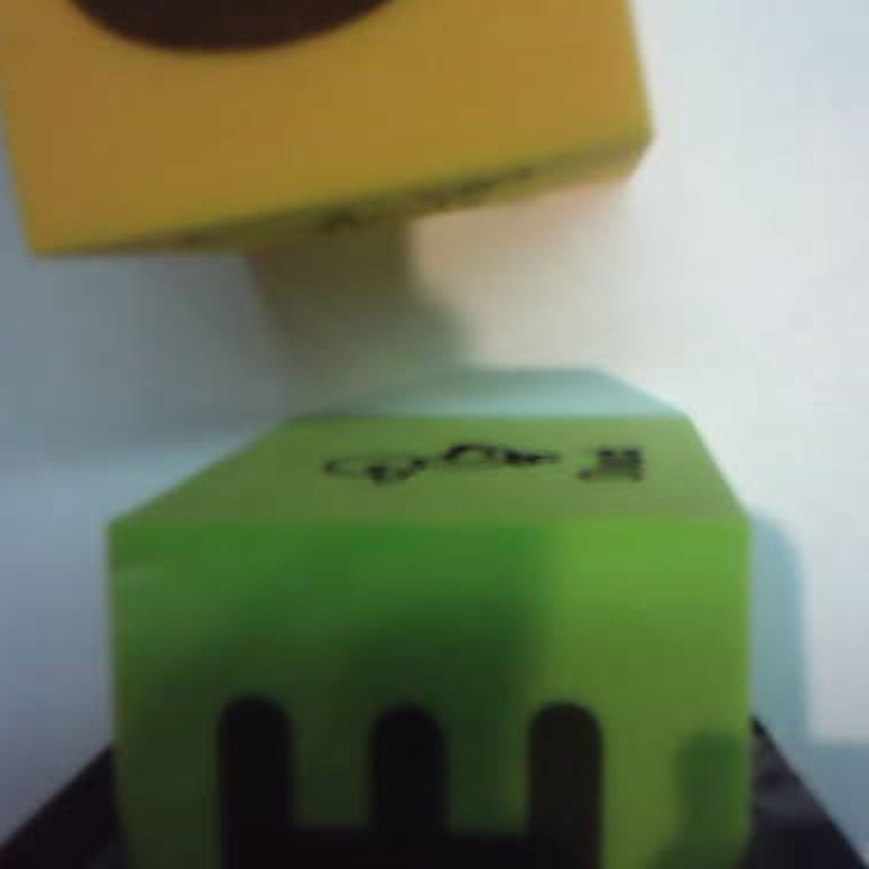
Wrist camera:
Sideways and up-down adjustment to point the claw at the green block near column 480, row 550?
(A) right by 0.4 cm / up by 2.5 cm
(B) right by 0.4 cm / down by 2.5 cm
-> A
